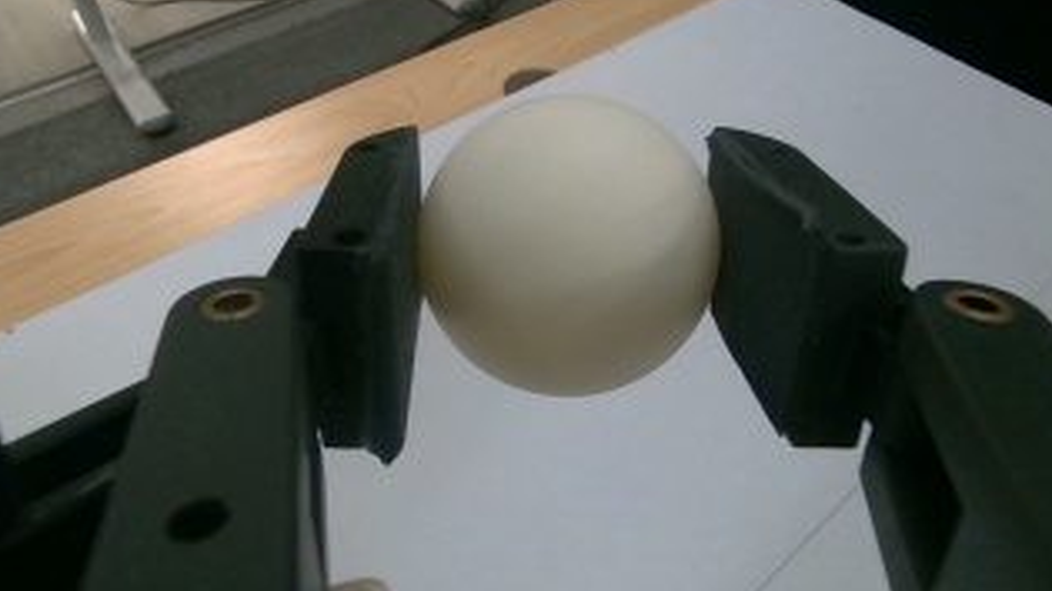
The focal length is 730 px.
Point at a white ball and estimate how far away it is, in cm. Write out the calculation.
Pixel: (569, 222)
Edge pixels: (422, 243), (716, 243)
Size in the image = 716 - 422 = 294 px
Actual size: about 4.1 cm
Depth = focal length * actual size / size in the image = 730 * 4.1 / 294 = 10.2 cm
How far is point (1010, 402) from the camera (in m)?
0.063
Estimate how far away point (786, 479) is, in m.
0.306
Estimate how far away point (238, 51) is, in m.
1.723
